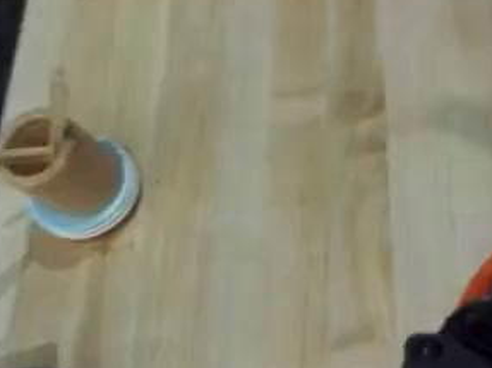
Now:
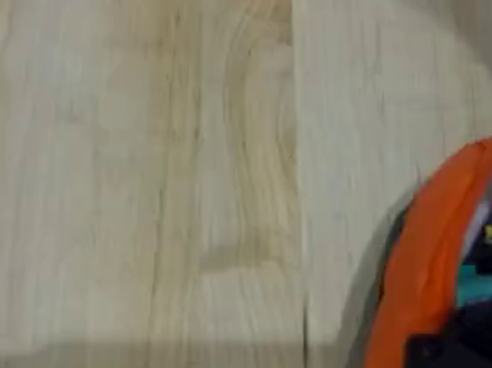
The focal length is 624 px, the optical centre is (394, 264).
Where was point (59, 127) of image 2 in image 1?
[244, 263]
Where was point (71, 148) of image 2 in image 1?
[251, 276]
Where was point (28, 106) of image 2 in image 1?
[227, 253]
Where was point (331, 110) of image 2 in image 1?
[416, 229]
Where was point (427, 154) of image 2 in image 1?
[488, 253]
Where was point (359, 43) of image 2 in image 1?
[435, 178]
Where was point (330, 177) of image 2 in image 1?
[416, 278]
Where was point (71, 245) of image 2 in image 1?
[253, 338]
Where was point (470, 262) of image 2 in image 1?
out of view
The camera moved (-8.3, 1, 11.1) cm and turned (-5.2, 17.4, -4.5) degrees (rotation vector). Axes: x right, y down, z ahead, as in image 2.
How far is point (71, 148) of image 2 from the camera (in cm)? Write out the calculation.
In image 1: (251, 276)
Lens distortion: small
Without the rotation = (251, 276) rotated by (5.2, -17.4, 4.5) degrees = (30, 196)
Shift in y = 196 - 148 = 48 px
Pixels from centre = 196 - 264 = -68 px
Depth = (focal length * move down - pixels from centre * move ahead) / shift = (624 * 1 - (-68) * 11.1) / 48 = (624 - (-754.8)) / 48 = 1378.8 / 48 = 28.7 cm
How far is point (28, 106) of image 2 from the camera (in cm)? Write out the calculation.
In image 1: (227, 253)
Lens distortion: small
Without the rotation = (227, 253) rotated by (5.2, -17.4, 4.5) degrees = (0, 167)
Shift in y = 167 - 106 = 61 px
Pixels from centre = 167 - 264 = -97 px
Depth = (focal length * move down - pixels from centre * move ahead) / shift = (624 * 1 - (-97) * 11.1) / 61 = (624 - (-1076.7)) / 61 = 1700.7 / 61 = 27.9 cm
